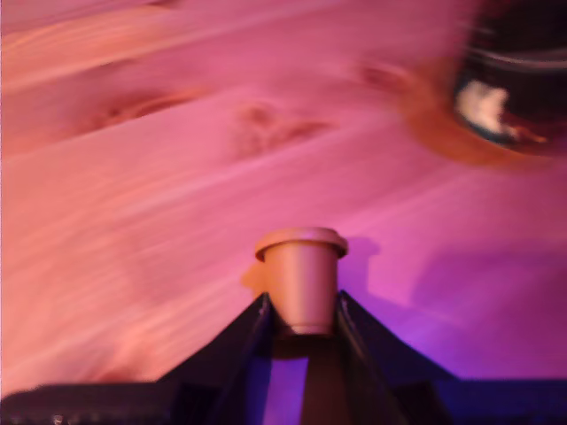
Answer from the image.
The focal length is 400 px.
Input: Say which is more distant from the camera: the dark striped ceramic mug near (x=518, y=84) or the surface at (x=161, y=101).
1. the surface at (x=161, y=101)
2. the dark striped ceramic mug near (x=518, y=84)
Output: 1. the surface at (x=161, y=101)
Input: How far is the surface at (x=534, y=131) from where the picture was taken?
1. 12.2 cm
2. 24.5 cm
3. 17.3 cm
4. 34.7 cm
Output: 3. 17.3 cm
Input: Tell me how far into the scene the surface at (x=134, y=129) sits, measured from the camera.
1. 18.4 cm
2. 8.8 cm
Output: 1. 18.4 cm
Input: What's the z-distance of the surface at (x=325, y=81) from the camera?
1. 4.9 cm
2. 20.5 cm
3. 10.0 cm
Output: 2. 20.5 cm
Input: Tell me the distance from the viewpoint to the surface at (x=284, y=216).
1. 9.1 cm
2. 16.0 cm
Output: 2. 16.0 cm
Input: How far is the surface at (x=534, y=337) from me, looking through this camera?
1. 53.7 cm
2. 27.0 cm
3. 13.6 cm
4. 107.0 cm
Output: 3. 13.6 cm
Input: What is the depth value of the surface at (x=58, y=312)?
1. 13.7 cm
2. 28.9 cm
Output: 1. 13.7 cm
